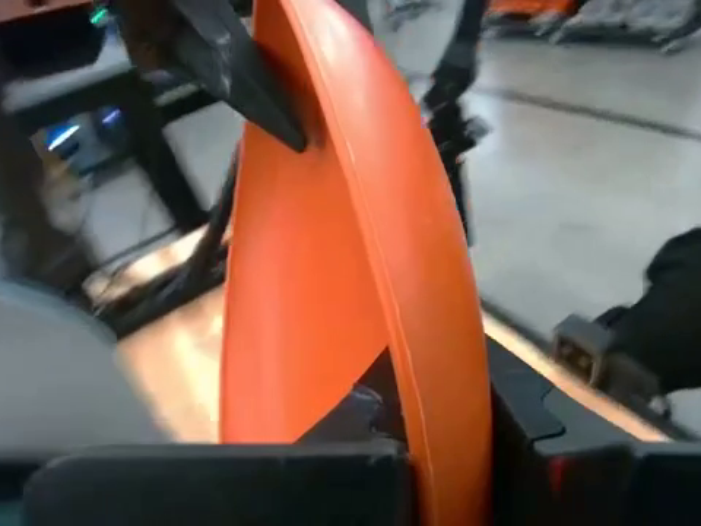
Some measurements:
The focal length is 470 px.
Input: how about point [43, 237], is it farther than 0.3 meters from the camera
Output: yep
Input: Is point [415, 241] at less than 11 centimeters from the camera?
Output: yep
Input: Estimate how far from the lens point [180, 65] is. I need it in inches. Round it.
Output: I'd estimate 8 inches.
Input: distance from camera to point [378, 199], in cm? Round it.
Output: Roughly 7 centimeters.
